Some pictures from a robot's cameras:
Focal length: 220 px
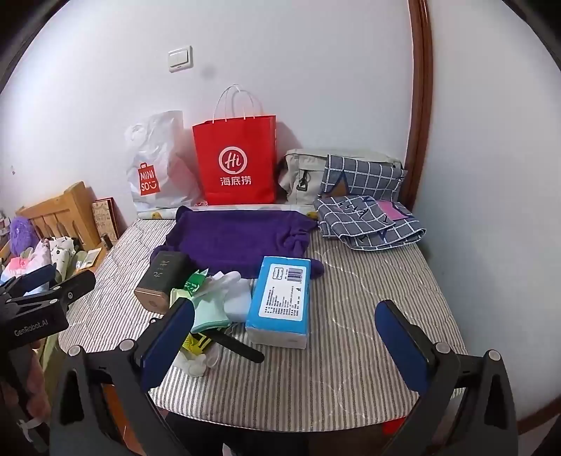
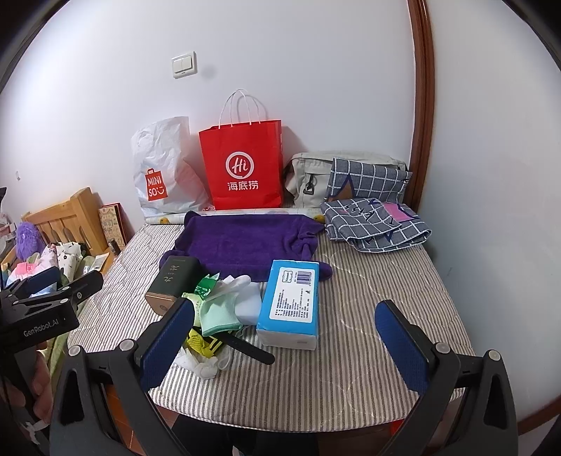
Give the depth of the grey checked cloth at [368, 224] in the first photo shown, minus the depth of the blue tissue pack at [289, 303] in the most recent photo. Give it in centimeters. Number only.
19.0
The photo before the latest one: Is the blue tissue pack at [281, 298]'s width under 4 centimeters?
No
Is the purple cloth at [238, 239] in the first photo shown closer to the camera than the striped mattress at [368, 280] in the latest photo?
No
